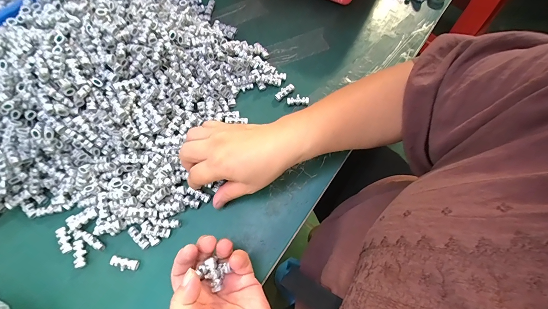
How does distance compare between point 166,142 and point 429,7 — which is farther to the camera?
point 429,7

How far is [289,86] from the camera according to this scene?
36.5 centimetres

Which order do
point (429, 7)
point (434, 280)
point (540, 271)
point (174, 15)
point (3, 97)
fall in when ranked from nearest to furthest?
point (540, 271), point (434, 280), point (3, 97), point (174, 15), point (429, 7)

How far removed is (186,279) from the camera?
0.22 m

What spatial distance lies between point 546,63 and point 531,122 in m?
0.05

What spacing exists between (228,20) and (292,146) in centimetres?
27.6

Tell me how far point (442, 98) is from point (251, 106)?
0.23 meters

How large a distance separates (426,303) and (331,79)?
293 mm

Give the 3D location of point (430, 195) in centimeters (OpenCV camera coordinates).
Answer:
(13.3, 3.5, 22.1)

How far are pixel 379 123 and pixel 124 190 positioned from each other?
0.30 m

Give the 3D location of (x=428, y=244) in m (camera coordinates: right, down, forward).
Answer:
(0.116, 0.067, 0.195)

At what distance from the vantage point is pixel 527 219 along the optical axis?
16.1cm

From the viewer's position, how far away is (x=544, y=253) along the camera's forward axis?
15.0 centimetres

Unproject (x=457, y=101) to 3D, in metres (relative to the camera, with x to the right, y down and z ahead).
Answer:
(0.178, -0.052, 0.253)

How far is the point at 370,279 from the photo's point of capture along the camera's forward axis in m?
0.22

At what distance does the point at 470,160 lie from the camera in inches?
8.30

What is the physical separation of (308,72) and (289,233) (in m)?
0.23

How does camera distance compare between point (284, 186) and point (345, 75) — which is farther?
point (345, 75)

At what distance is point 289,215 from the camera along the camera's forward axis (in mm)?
311

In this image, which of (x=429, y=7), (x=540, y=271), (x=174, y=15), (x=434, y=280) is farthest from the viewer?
(x=429, y=7)

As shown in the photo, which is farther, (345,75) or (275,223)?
(345,75)

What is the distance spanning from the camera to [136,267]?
0.29 m

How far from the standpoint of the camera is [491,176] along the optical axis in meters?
0.19
